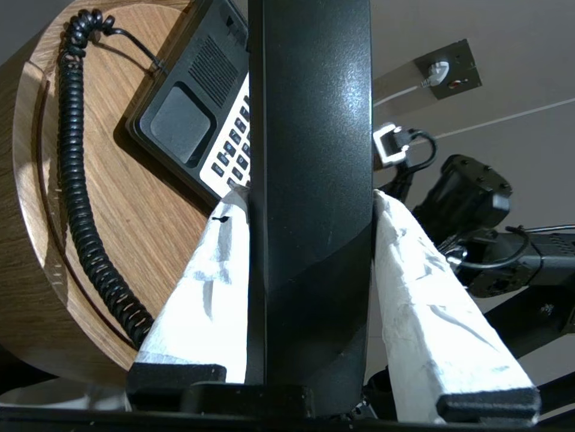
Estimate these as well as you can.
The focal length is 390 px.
closest to cam between the spot at <129, 197> and the handset at <308, 120>?
A: the handset at <308, 120> B: the spot at <129, 197>
A
Is the spot at <136, 36> or is the spot at <329, 72> the farther one from the camera?
A: the spot at <329, 72> B: the spot at <136, 36>
B
From the camera, how far is the spot at <218, 131>?
A: 19 cm B: 37 cm
B
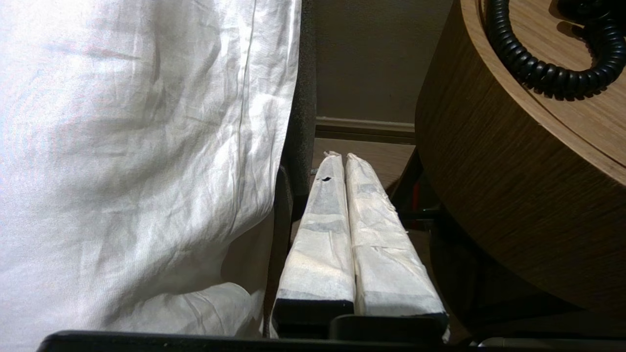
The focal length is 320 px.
closest to cam between the spot at <429, 153> and the white bedsheet at <137, 161>?
A: the spot at <429, 153> B: the white bedsheet at <137, 161>
B
Is the spot at <514, 112> or is the spot at <329, 226> the farther one from the camera?
A: the spot at <514, 112> B: the spot at <329, 226>
A
From the camera, how far is the spot at <152, 22>?
A: 24 cm B: 17 cm
B
